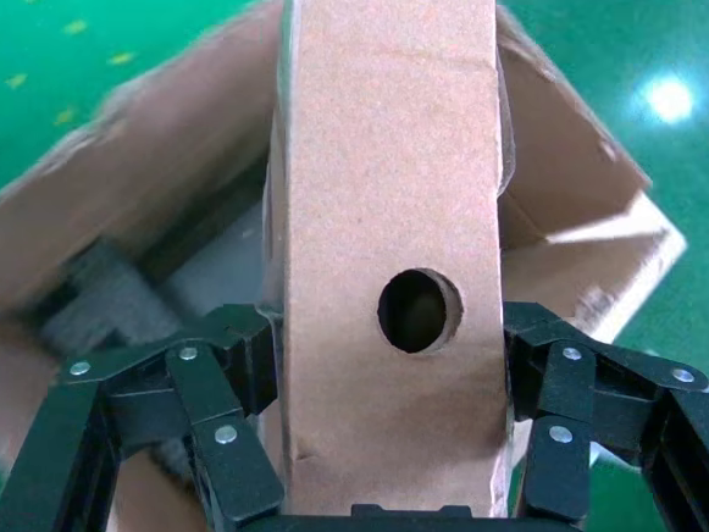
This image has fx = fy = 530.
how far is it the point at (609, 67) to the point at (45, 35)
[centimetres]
approximately 61.0 centimetres
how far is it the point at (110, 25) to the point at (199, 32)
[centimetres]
approximately 8.7 centimetres
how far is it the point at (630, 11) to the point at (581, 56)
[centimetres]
approximately 9.2 centimetres
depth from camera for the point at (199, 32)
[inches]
approximately 21.3 inches
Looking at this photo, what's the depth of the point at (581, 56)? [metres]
approximately 0.613 metres
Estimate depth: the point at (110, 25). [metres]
approximately 0.527 metres
